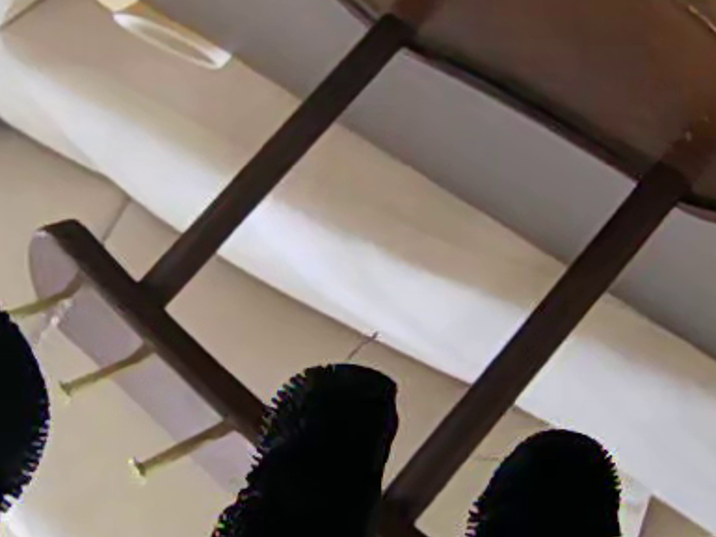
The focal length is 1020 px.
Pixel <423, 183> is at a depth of 63.0 centimetres.
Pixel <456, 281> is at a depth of 58.6 centimetres.
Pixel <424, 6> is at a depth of 36.1 centimetres.
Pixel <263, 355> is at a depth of 62.4 centimetres.
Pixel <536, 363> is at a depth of 31.8 centimetres.
